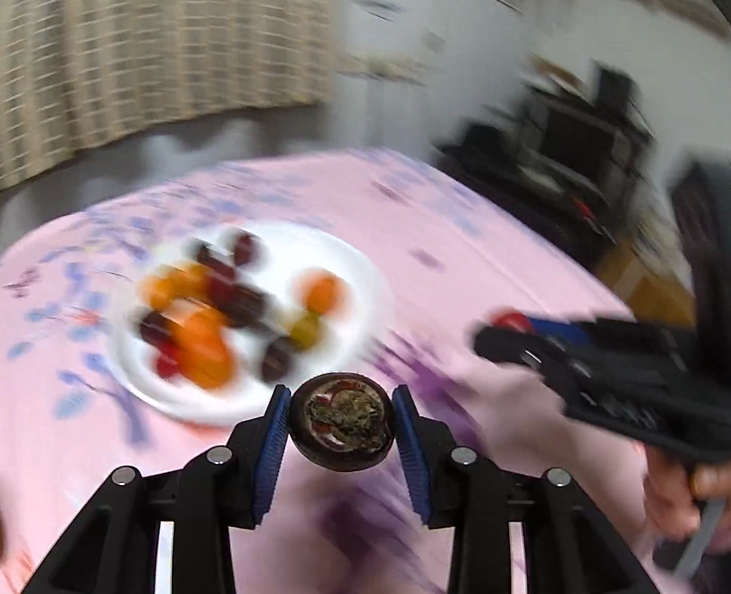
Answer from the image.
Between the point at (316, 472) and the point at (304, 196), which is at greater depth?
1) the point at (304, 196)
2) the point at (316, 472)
1)
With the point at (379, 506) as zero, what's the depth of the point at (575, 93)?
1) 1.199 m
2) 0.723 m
2)
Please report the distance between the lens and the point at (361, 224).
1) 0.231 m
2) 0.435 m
2)
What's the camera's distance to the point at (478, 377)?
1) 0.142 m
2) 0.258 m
2)
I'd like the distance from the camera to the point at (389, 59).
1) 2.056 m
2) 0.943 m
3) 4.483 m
2)
